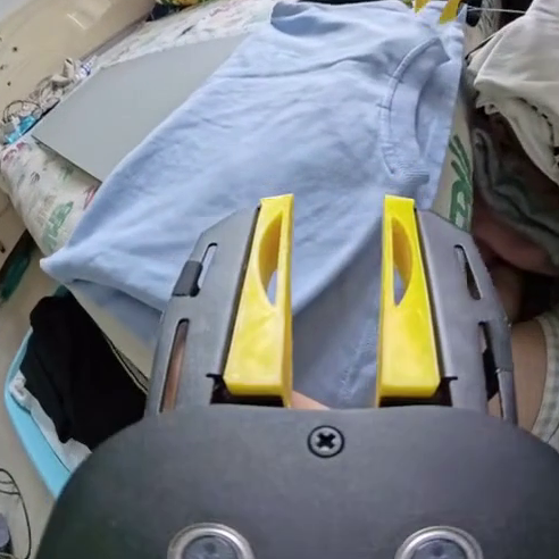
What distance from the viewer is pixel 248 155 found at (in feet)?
1.32

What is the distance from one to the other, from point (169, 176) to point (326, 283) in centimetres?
30.4

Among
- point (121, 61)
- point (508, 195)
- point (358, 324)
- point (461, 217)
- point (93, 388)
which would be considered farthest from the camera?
point (121, 61)

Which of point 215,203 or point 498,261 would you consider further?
point 498,261

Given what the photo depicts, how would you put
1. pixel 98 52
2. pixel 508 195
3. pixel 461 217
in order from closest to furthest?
pixel 461 217
pixel 508 195
pixel 98 52

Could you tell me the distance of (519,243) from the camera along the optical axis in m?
0.58

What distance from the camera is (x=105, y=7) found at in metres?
2.02

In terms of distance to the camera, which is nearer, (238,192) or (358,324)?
(358,324)

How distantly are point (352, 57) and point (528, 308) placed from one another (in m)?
0.66

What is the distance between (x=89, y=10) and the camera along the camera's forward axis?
76.61 inches

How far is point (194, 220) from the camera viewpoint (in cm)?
38.0

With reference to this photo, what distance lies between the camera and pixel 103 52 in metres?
2.06

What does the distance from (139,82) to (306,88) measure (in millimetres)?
792

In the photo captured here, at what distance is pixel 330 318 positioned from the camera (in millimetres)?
288

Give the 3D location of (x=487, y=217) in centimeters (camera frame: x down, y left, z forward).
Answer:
(-11.9, -47.0, 61.1)

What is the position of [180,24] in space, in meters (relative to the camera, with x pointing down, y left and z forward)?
(-1.408, 0.655, 1.416)

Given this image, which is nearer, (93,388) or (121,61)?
(93,388)

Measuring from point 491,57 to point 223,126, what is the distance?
1.694 ft

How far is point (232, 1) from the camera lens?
1271 millimetres

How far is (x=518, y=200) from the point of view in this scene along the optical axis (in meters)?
0.52

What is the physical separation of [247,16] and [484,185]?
3.483 feet

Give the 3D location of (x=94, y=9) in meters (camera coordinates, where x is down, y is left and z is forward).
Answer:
(-2.258, 1.870, 1.974)

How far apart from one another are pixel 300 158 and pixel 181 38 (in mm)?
1287
